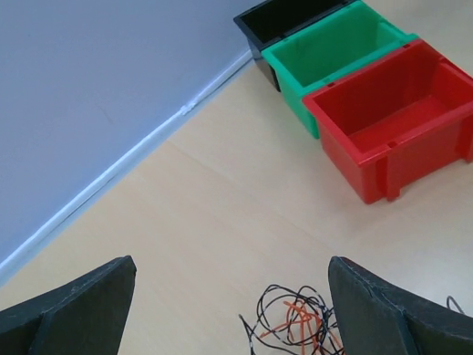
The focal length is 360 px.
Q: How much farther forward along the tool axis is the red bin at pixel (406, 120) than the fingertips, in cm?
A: 27.8 cm
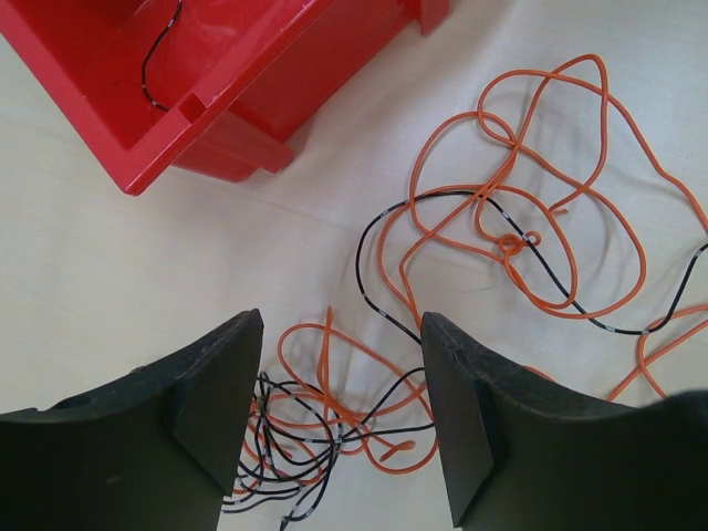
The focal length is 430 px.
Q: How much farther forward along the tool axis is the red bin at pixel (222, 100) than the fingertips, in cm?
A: 4.1 cm
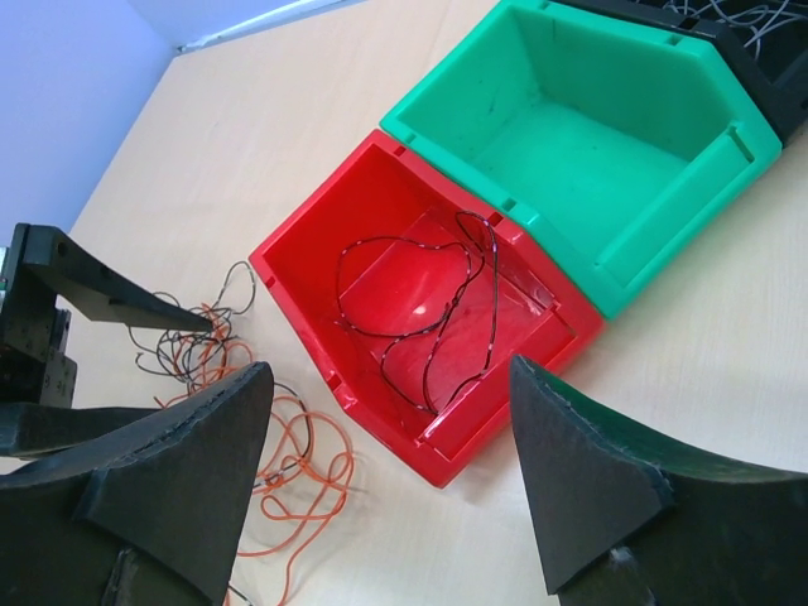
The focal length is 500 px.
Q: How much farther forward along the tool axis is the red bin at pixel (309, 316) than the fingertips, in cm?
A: 10.3 cm
